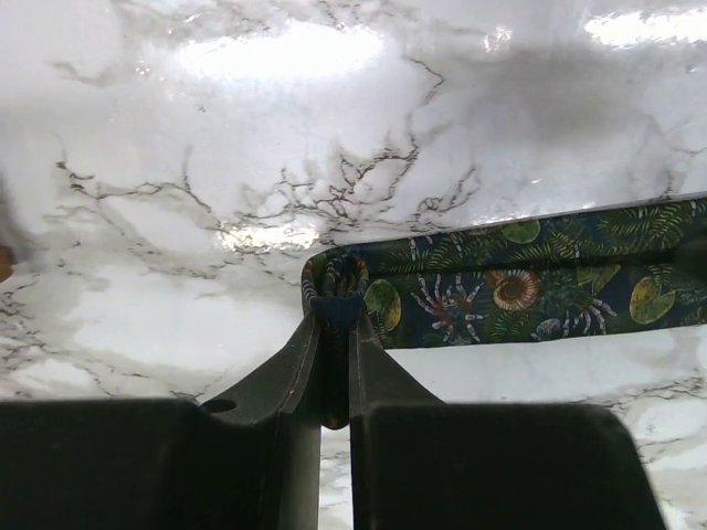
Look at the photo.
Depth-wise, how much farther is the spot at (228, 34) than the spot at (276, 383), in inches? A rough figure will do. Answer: 3 inches
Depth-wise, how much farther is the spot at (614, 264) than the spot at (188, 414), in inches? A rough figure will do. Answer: 6 inches
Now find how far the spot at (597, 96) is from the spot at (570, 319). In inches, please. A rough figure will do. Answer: 4 inches
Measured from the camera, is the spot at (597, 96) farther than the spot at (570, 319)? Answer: No
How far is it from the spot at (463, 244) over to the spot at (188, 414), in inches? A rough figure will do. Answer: 6 inches
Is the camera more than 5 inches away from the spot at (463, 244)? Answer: Yes
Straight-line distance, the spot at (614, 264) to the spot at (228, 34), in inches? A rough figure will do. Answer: 7 inches
